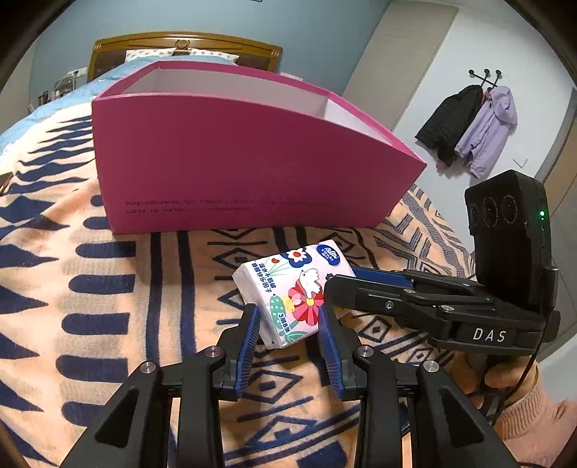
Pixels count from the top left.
Operator: Range to the point at column 455, row 299?
Robot: Looks like 9.4 centimeters.
Operator: For the point at column 378, row 185 and the point at column 384, row 377, which is farther from the camera?
Robot: It would be the point at column 378, row 185.
Operator: How far does the camera sit from the point at column 298, row 131?
Robot: Looks like 12.6 centimeters.
Operator: Along the viewing direction, how far away is the point at column 462, row 135?
Robot: About 92.0 centimeters.
Operator: How far from the point at column 316, row 92 is the point at column 378, row 185?
Robot: About 24.0 centimeters, straight-line.
